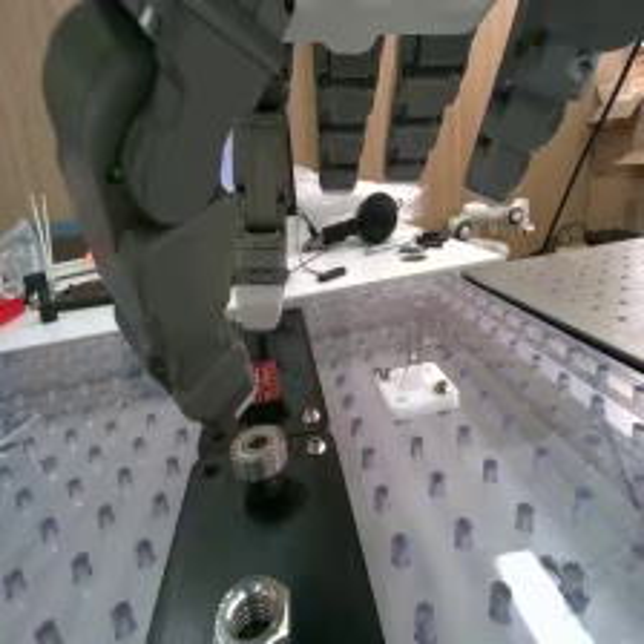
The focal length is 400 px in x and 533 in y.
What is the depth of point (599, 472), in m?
0.16
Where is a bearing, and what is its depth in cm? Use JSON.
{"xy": [260, 452], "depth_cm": 15.7}
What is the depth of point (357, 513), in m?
0.16
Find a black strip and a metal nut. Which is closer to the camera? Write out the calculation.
Black strip: pixel (294, 553), depth ≈ 13.6 cm
Metal nut: pixel (254, 610), depth ≈ 10.3 cm
Depths: 10.3 < 13.6
Closer: metal nut
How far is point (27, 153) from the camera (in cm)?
238.5
